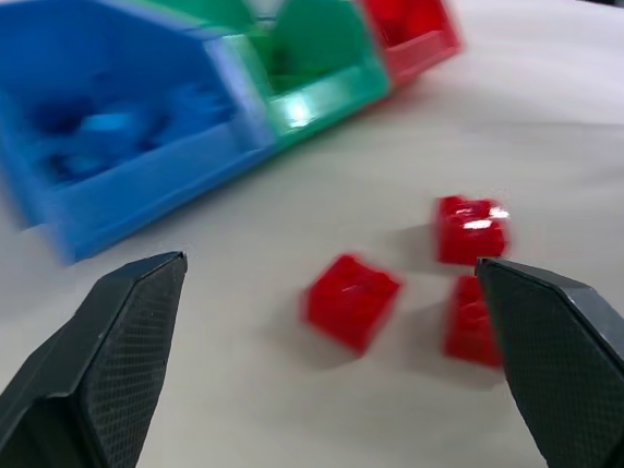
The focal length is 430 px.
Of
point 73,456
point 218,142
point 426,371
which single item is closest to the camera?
point 73,456

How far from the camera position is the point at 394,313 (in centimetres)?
18.7

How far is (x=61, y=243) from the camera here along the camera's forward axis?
18.0 centimetres

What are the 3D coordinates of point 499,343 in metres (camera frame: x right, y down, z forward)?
(0.040, 0.023, 0.092)

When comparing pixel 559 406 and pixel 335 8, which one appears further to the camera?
pixel 335 8

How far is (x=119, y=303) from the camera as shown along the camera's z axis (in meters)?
0.07

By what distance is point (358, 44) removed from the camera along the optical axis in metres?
0.31

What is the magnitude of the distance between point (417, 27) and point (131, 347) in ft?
1.37

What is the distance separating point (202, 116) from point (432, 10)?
0.27m

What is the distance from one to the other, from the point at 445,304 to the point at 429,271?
0.071ft

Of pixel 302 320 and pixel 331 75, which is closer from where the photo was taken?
pixel 302 320

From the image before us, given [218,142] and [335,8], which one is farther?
[335,8]

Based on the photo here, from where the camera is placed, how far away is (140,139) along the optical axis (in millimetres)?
247

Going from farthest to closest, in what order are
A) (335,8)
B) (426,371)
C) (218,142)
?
1. (335,8)
2. (218,142)
3. (426,371)

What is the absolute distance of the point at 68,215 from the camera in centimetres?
18.3

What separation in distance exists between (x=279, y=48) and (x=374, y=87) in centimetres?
9.6

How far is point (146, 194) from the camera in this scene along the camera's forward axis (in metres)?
0.20

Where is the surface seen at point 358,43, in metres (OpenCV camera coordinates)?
(0.033, -0.138, 0.312)

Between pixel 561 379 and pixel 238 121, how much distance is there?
7.74 inches

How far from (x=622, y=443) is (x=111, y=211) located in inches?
7.54

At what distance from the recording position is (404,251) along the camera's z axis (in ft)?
0.72

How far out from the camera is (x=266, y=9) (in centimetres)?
34.9

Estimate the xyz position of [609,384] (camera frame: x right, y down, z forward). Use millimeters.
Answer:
(43, 22, 62)
